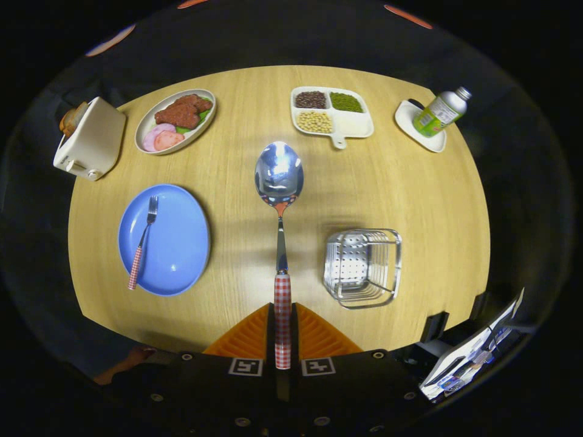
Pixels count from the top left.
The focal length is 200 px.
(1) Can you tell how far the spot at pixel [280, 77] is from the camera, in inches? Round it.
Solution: 14 inches
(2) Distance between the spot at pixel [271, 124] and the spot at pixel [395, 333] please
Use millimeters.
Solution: 499 millimeters
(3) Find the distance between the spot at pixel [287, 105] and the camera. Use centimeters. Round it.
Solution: 34 centimeters
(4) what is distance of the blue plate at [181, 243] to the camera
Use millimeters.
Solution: 291 millimeters
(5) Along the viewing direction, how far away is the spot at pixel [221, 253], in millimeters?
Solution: 296 millimeters
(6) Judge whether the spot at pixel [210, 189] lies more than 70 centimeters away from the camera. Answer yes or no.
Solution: no
